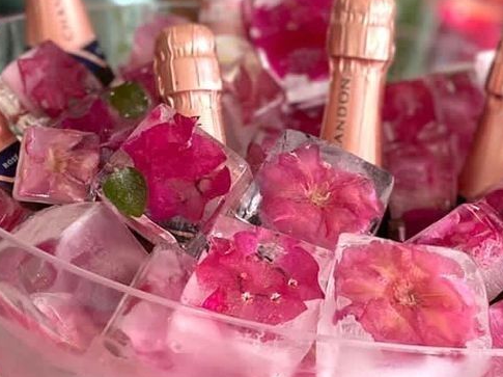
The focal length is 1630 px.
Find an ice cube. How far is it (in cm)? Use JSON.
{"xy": [396, 322], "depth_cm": 55.5}
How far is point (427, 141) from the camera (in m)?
0.685
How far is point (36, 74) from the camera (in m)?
0.658
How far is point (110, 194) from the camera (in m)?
0.583
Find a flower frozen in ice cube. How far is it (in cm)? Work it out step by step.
Location: (408, 293)
Edges: (333, 274), (486, 314)
Apparent size = sqrt((486 - 333)^2 + (314 - 274)^2) = 158 px
Physical size ≈ 5.4 cm
Distance from the camera = focal length * physical size / apparent size = 1630 * 5.4 / 158 = 55.7 cm
